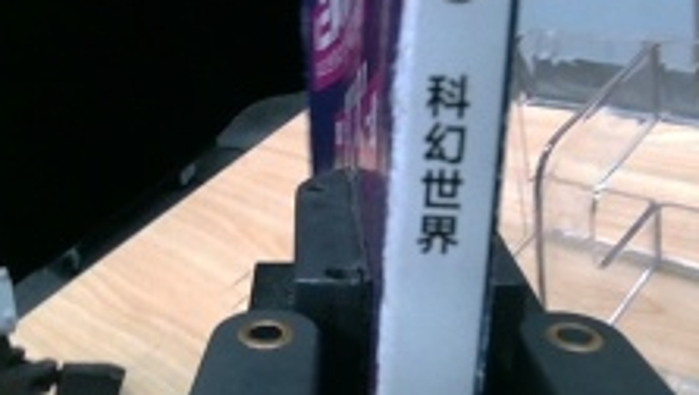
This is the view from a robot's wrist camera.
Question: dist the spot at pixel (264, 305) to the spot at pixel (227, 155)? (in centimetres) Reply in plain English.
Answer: Going straight from the spot at pixel (264, 305) to the spot at pixel (227, 155) covers 193.3 centimetres.

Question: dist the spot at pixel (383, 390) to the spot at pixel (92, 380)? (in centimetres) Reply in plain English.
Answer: Going straight from the spot at pixel (383, 390) to the spot at pixel (92, 380) covers 40.8 centimetres.

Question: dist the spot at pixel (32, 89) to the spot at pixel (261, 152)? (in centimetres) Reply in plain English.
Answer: Going straight from the spot at pixel (32, 89) to the spot at pixel (261, 152) covers 99.2 centimetres.

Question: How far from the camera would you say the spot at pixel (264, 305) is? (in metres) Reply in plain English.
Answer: From the viewpoint of this photo, the spot at pixel (264, 305) is 0.085 metres away.

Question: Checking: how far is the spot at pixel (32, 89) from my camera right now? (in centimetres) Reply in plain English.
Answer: The range from the camera to the spot at pixel (32, 89) is 144.0 centimetres.

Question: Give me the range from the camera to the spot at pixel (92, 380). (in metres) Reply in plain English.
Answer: The range from the camera to the spot at pixel (92, 380) is 0.423 metres.

